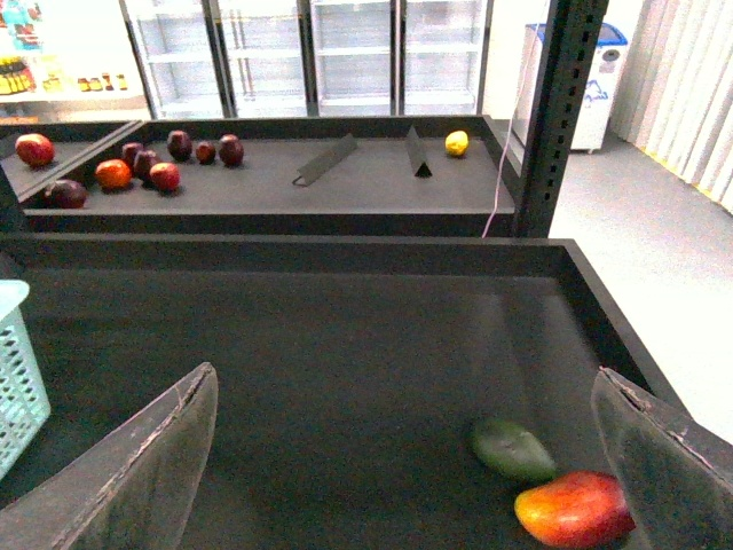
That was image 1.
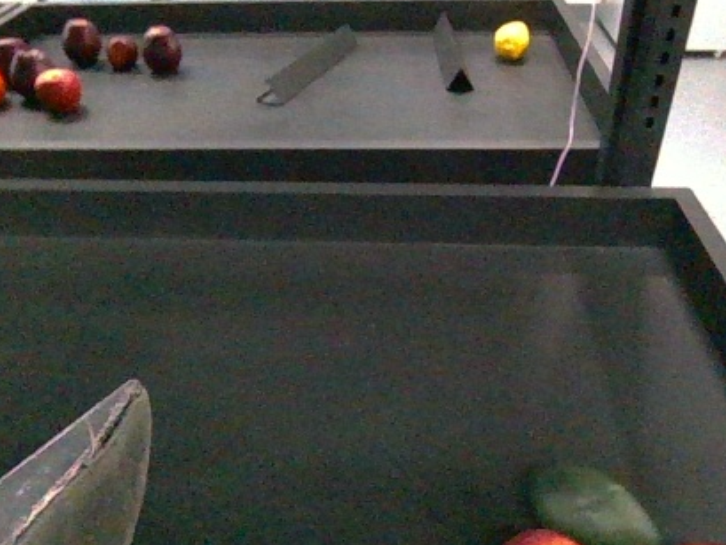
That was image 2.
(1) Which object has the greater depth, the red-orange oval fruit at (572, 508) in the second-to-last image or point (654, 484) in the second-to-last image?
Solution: The red-orange oval fruit at (572, 508) in the second-to-last image
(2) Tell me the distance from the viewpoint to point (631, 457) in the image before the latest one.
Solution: Approximately 0.087 metres
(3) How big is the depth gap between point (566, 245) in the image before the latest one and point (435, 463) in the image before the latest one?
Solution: Approximately 0.288 metres
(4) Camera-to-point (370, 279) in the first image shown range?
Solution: Approximately 0.853 metres
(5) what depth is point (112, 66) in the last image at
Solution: Approximately 1.393 metres
